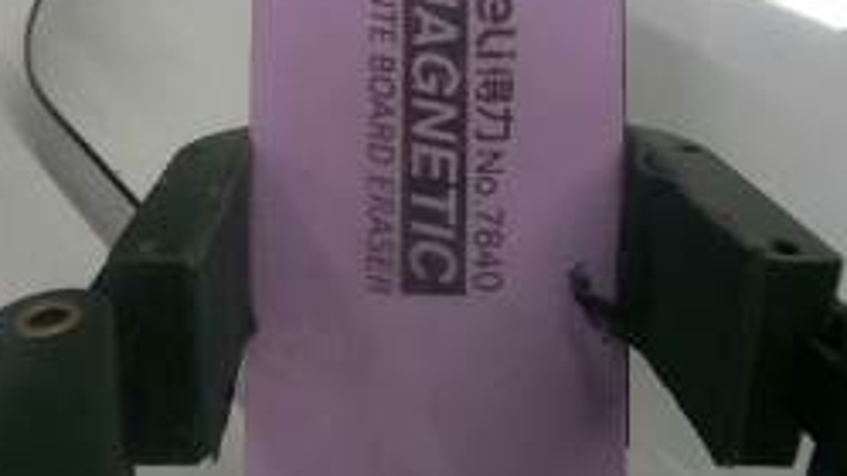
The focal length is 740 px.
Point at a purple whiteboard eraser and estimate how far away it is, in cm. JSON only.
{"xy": [437, 375], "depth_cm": 9.1}
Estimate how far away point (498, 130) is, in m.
0.088
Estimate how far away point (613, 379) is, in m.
0.092
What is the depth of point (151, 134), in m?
0.232
